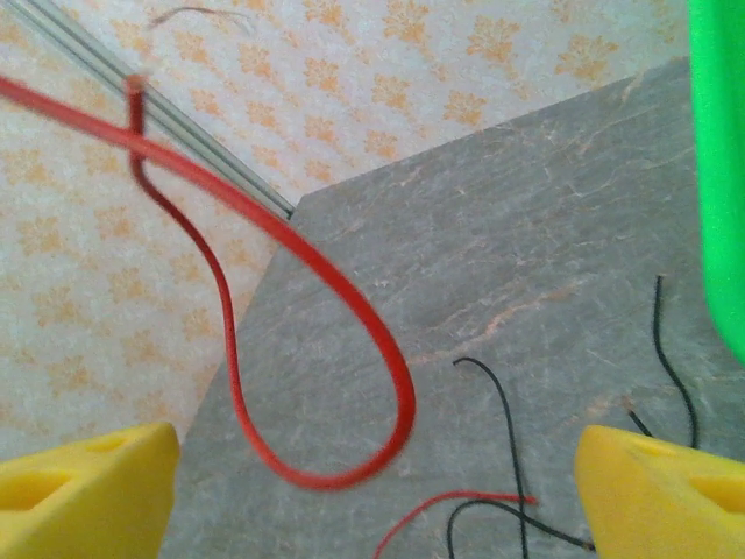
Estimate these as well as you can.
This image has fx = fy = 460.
how far ahead of the gripper tips is the green basket @ [717, 20] along its axis
a: 27.1 centimetres
b: 44.8 centimetres
c: 121.9 centimetres
d: 73.9 centimetres
a
Give me the side offset to the green basket @ [717, 20], measured from the fingertips.
a: left 22.3 centimetres
b: right 22.3 centimetres
b
How much do I need to move up or down, in my own frame, to center the gripper on the green basket @ [717, 20]?
a: down 9.3 centimetres
b: up 9.3 centimetres
b
